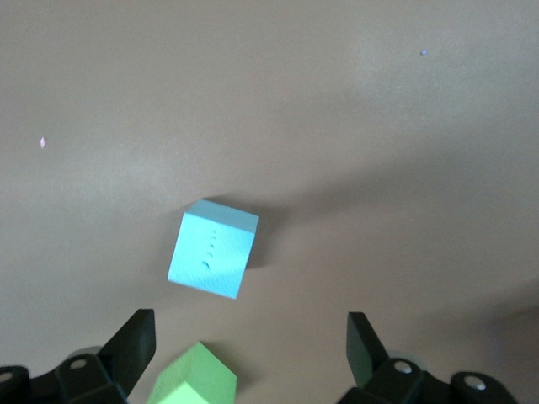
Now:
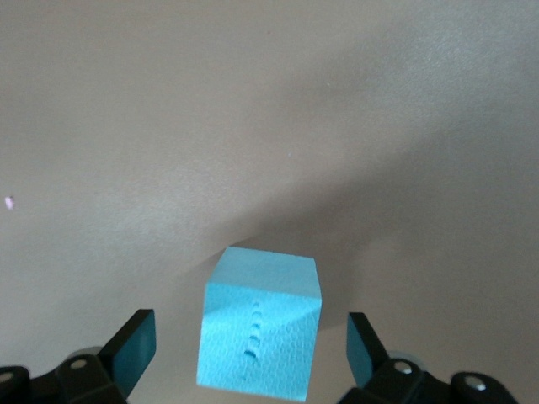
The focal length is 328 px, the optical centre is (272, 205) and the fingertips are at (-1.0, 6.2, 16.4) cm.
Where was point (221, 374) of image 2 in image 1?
[185, 273]
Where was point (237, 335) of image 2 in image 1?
[199, 249]
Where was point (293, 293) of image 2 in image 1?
[238, 228]
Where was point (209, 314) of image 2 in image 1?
[183, 233]
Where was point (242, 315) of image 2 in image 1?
[204, 237]
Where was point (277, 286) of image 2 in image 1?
[229, 223]
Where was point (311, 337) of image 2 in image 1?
[245, 256]
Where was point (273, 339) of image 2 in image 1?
[221, 255]
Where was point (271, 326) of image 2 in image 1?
[221, 247]
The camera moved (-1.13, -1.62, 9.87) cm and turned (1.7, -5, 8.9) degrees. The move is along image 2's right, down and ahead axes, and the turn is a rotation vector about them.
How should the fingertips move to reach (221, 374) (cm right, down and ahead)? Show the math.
Match in image 1: (185, 273)
Lens distortion: small
Without the rotation = (185, 273) rotated by (-1.7, 5, -8.9) degrees = (227, 292)
Shift in y = 292 - 374 = -82 px
Pixels from centre = 292 - 205 = 87 px
Depth = (focal length * move down - pixels from centre * move ahead) / shift = (328 * (-1.62) - 87 * 9.87) / (-82) = (-531.36 - 858.69) / (-82) = -1390.05 / (-82) = 17.0 cm
Right of the camera = (x - centre x) * depth / focal length = (221 - 272) * 17.0 / 328 = -2.6 cm
Down from the camera = (y - centre y) * depth / focal length = (374 - 205) * 17.0 / 328 = 8.8 cm
From the fingertips = (right, down, depth) - fingertips = (-2.6, 8.8, 17.0) - (-1.0, 6.2, 16.4) = (-1.6, 2.6, 0.6) cm
Would the fingertips close on that exact spot? no
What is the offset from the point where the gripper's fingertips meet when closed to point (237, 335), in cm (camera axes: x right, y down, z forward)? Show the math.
Match in image 1: (199, 249)
Lens distortion: small
Without the rotation = (199, 249) rotated by (-1.7, 5, -8.9) degrees = (236, 267)
Shift in y = 267 - 335 = -68 px
Pixels from centre = 267 - 205 = 62 px
Depth = (focal length * move down - pixels from centre * move ahead) / shift = (328 * (-1.62) - 62 * 9.87) / (-68) = (-531.36 - 611.94) / (-68) = -1143.3 / (-68) = 16.8 cm
Right of the camera = (x - centre x) * depth / focal length = (237 - 272) * 16.8 / 328 = -1.8 cm
Down from the camera = (y - centre y) * depth / focal length = (335 - 205) * 16.8 / 328 = 6.7 cm
From the fingertips = (right, down, depth) - fingertips = (-1.8, 6.7, 16.8) - (-1.0, 6.2, 16.4) = (-0.8, 0.5, 0.4) cm
Would the fingertips close on that exact spot? yes
